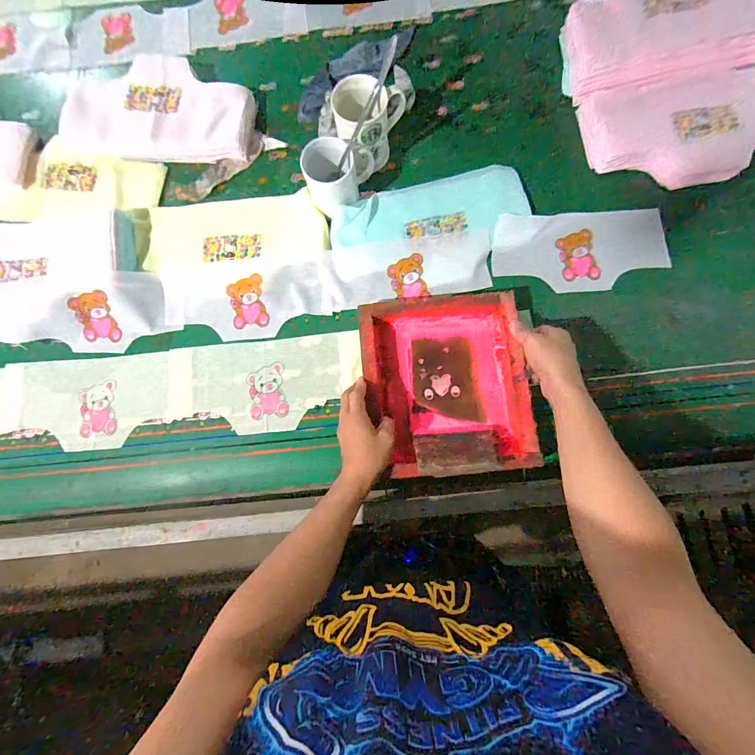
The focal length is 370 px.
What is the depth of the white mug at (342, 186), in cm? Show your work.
Opposite edges: (331, 136), (331, 219)
Real size ≈ 13.4 cm
Apparent size = 219 − 136 = 83 px
Depth = focal length × real size / apparent size = 370 × 13.4 / 83 = 59.7 cm
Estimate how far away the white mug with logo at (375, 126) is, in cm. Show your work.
Opposite edges: (371, 76), (371, 172)
Real size ≈ 15.8 cm
Apparent size = 172 − 76 = 96 px
Depth = focal length × real size / apparent size = 370 × 15.8 / 96 = 60.9 cm
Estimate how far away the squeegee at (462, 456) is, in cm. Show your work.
Opposite edges: (416, 456), (497, 451)
Real size ≈ 11.5 cm
Apparent size = √((497 − 416)² + (456 − 451)²) = 81 px
Depth = focal length × real size / apparent size = 370 × 11.5 / 81 = 52.5 cm
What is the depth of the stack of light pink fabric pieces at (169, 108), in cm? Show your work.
Opposite edges: (65, 100), (255, 122)
Real size ≈ 34.7 cm
Apparent size = √((255 − 65)² + (122 − 100)²) = 191 px
Depth = focal length × real size / apparent size = 370 × 34.7 / 191 = 67.2 cm
